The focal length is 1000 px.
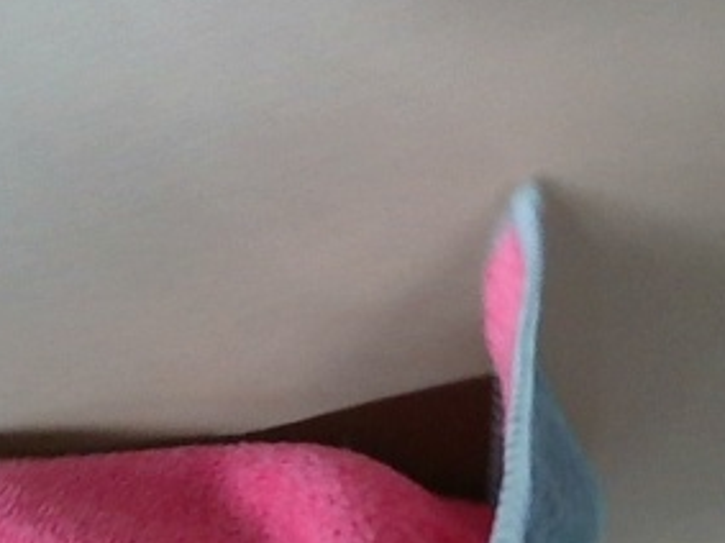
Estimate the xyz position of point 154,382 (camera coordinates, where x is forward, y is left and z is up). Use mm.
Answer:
(229, 47, -26)

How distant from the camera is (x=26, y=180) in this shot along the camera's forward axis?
214 mm

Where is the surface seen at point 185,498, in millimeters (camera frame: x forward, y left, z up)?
(206, 37, -47)

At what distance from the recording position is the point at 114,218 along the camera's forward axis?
8.41 inches

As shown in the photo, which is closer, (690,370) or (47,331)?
(690,370)

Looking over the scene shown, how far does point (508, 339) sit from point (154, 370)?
83mm

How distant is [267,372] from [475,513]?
0.057 metres

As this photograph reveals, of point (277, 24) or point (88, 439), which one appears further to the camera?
point (88, 439)

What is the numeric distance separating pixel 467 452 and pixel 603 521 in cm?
3.5

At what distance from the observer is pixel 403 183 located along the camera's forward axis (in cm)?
19.8

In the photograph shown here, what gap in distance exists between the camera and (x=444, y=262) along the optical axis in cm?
20.3

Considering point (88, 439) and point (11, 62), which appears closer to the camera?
point (11, 62)

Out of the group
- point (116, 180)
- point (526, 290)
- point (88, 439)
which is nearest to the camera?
point (526, 290)

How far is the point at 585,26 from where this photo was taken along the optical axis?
0.179m

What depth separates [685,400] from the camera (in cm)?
20.5

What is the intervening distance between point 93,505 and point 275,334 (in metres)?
0.053

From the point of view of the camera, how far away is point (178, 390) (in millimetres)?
228

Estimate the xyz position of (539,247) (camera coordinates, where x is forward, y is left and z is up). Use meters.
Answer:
(0.191, -0.034, 0.004)

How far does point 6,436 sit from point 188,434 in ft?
0.154

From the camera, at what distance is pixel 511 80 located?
186mm

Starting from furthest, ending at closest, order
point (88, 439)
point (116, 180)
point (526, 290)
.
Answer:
1. point (88, 439)
2. point (116, 180)
3. point (526, 290)

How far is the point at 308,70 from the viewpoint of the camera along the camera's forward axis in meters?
0.193
